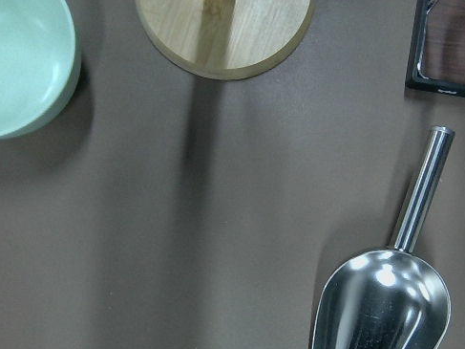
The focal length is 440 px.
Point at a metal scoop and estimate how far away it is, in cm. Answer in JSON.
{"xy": [382, 318], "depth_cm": 33.9}
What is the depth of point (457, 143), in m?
0.372
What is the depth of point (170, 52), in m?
0.359
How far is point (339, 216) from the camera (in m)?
0.368
